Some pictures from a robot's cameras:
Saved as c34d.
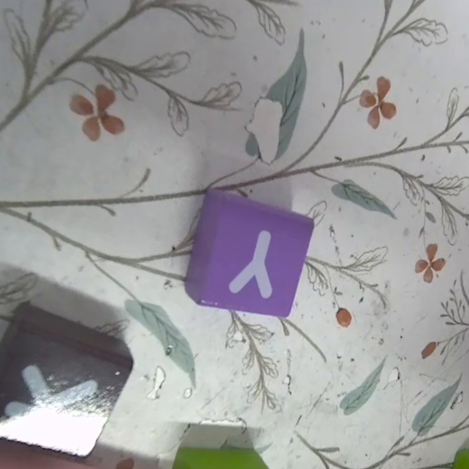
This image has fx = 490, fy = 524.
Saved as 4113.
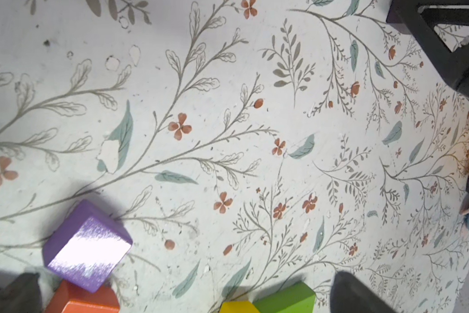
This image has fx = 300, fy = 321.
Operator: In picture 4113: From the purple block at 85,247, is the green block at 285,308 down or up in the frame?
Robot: Down.
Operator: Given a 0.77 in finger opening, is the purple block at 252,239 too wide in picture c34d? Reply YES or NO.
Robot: YES.
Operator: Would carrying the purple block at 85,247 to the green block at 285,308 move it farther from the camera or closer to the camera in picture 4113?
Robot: Farther.
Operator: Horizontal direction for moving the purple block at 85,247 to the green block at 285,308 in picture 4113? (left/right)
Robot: Right.
